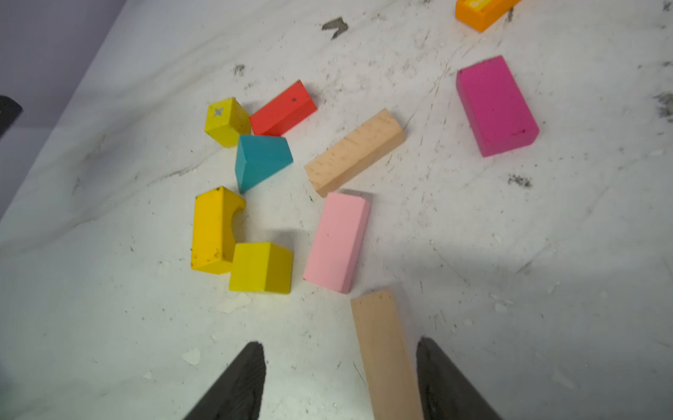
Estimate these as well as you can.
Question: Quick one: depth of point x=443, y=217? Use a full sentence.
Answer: Point x=443, y=217 has a depth from the camera of 165 mm.

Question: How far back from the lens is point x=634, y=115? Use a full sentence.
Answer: The camera is separated from point x=634, y=115 by 145 mm.

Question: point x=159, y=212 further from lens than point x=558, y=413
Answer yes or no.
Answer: Yes

